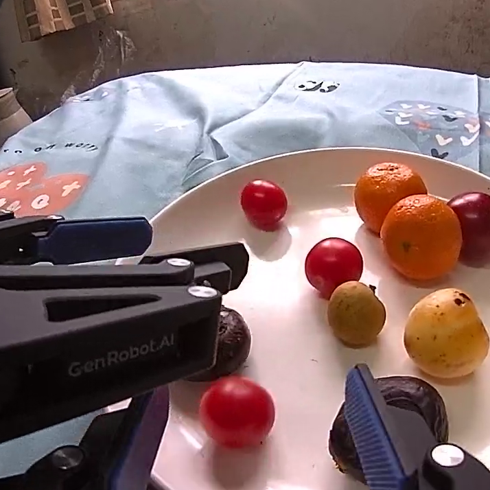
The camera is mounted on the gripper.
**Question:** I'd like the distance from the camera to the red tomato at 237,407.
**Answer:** 153 millimetres

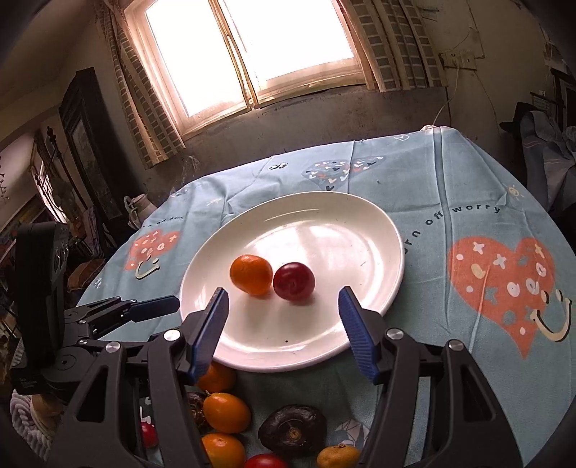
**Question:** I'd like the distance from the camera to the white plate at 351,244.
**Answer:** 250 millimetres

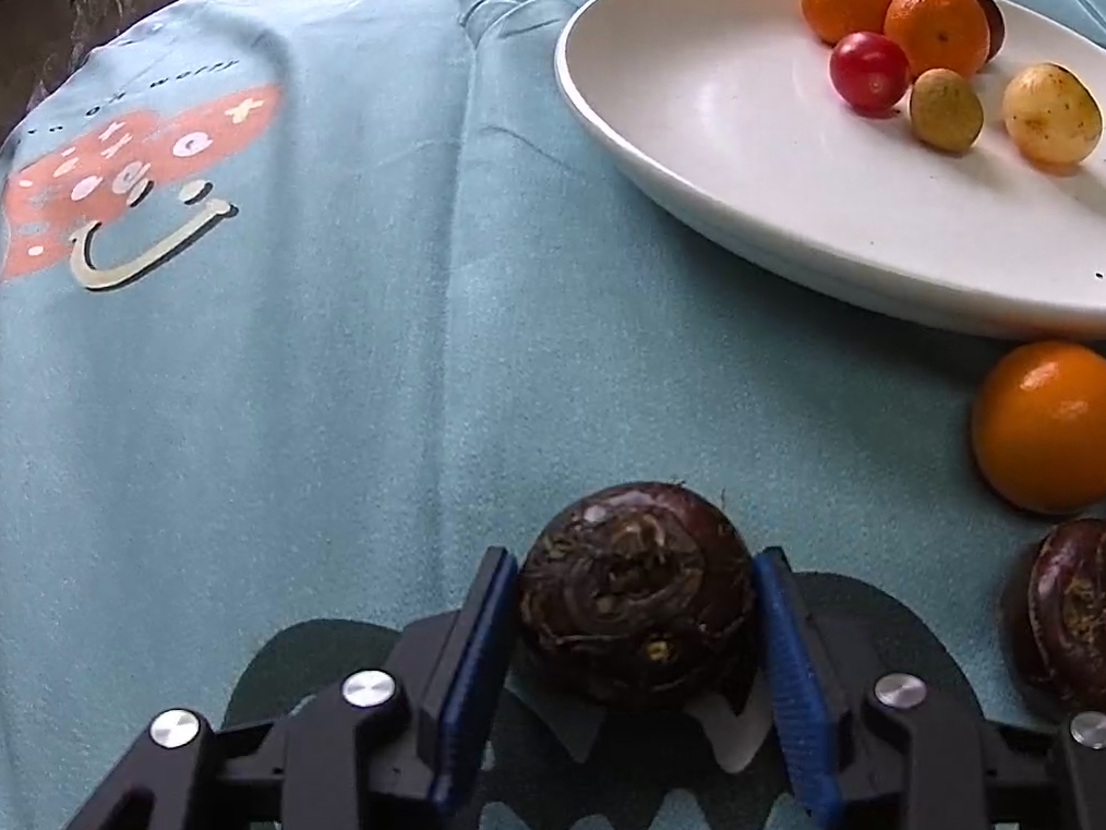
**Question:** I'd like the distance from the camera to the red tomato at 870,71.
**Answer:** 207 millimetres

